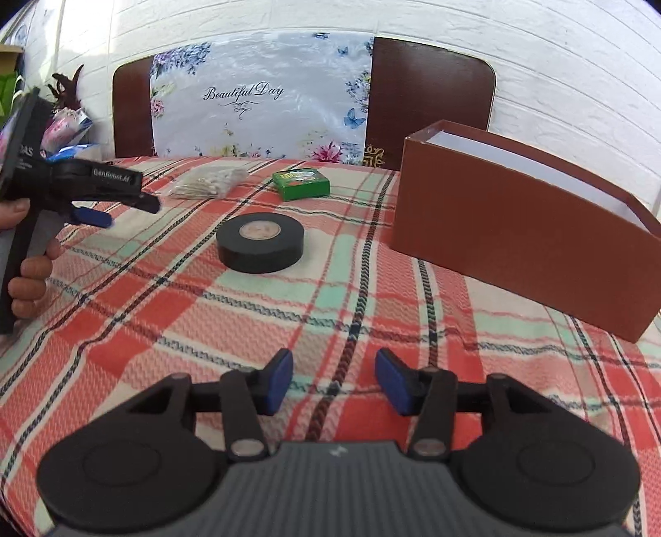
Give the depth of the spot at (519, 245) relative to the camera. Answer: 210 mm
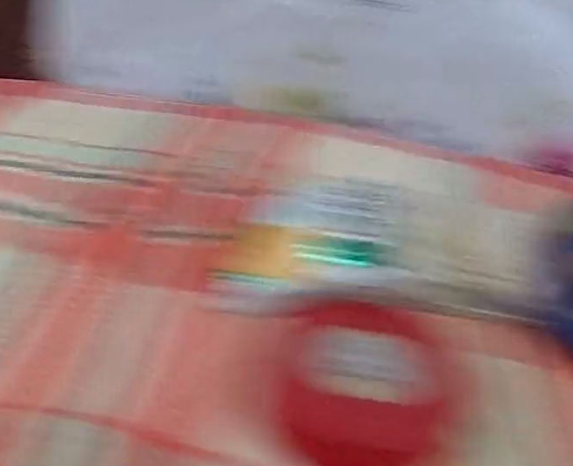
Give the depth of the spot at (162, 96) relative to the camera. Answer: 479 mm
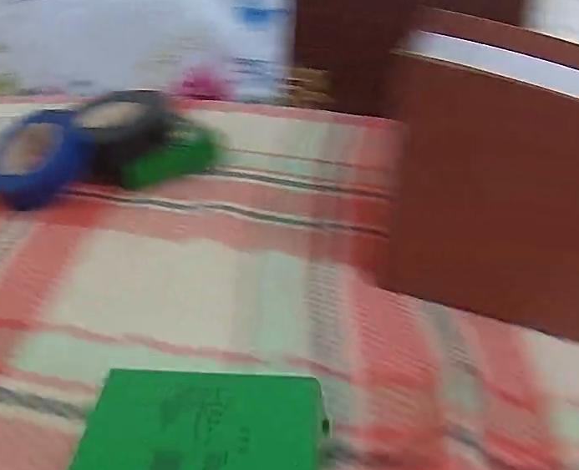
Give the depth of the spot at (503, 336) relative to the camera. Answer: 248 mm
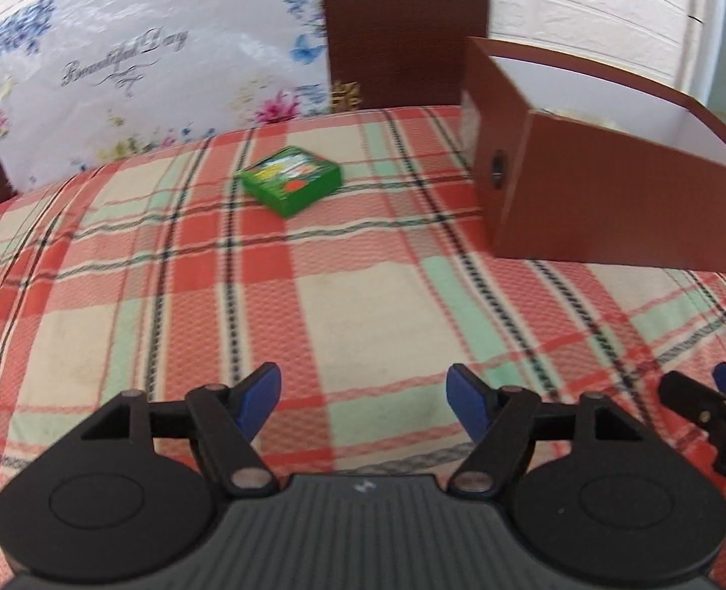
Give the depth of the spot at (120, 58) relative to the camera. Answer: 291 mm
